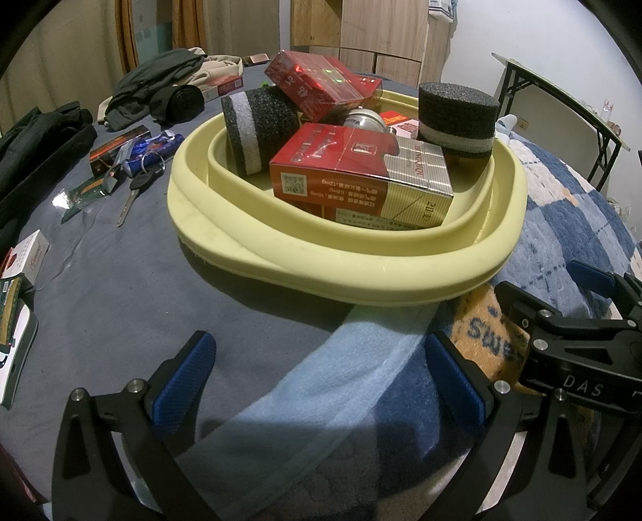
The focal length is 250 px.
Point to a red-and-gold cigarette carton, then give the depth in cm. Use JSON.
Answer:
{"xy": [362, 176], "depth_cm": 10.6}

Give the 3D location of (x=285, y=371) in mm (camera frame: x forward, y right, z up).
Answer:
(100, -14, -48)

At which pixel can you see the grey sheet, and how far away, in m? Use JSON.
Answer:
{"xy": [120, 288], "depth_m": 0.122}

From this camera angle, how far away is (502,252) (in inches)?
3.64

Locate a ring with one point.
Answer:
[161, 158]

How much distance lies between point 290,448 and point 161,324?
0.090 metres

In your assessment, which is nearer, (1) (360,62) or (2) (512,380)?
(2) (512,380)

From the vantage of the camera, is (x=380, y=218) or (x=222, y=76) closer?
(x=380, y=218)

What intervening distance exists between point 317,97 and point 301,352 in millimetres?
144

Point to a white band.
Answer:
(247, 134)

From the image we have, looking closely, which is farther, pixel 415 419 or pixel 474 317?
pixel 474 317

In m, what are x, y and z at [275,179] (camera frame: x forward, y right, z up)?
(0.119, -0.022, 0.042)

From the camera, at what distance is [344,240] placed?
10.5cm

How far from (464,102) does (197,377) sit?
22.3cm

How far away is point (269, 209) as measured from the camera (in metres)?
0.115

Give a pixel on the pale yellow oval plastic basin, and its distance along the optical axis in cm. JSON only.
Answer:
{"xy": [329, 277], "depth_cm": 8.7}

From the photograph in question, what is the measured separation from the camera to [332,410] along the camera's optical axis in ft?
0.278

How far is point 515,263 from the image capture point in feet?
0.458

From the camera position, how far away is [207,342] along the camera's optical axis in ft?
0.314

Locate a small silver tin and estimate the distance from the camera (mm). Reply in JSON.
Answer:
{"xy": [363, 119], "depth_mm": 146}

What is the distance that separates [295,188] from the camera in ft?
0.393

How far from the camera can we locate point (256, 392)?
94mm

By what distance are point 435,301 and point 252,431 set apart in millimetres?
91
